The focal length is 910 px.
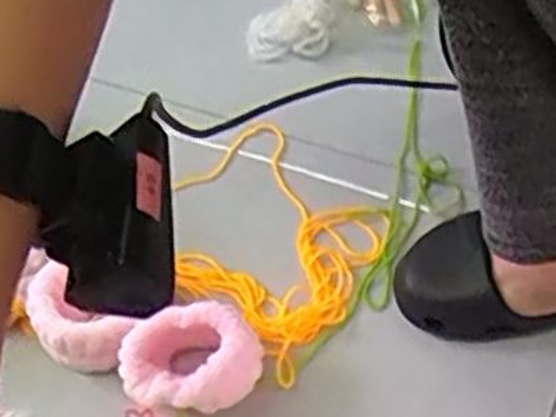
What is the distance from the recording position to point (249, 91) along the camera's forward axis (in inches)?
28.27

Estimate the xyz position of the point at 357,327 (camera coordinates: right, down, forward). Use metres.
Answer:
(0.051, 0.076, 0.580)

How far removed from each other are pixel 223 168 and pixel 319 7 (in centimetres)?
16.0

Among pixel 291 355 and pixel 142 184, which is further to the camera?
pixel 291 355

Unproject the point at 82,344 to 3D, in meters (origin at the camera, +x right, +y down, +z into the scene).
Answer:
(-0.115, 0.081, 0.551)

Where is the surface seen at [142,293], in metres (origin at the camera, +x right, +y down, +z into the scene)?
(-0.046, 0.029, 0.313)

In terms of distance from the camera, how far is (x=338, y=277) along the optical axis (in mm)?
597

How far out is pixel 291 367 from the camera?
0.561 metres

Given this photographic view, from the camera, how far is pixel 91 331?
1.787 feet

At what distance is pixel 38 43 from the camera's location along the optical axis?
318 millimetres

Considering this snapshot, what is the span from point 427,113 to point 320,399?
228mm

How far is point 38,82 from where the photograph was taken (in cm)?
32.0

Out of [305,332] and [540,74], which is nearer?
[540,74]

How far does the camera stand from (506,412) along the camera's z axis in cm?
53.6

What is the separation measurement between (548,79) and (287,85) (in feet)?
1.228

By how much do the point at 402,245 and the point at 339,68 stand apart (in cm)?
19.0

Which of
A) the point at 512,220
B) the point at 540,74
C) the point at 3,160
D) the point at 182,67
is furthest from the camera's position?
the point at 182,67

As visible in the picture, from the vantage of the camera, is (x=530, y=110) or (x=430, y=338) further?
(x=430, y=338)

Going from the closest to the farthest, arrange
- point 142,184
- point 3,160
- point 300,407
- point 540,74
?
point 3,160, point 142,184, point 540,74, point 300,407

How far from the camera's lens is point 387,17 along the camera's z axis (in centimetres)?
72.6

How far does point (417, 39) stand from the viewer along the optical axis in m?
0.712

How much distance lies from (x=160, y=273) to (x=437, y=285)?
0.275m

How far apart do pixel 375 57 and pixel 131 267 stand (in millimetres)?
477
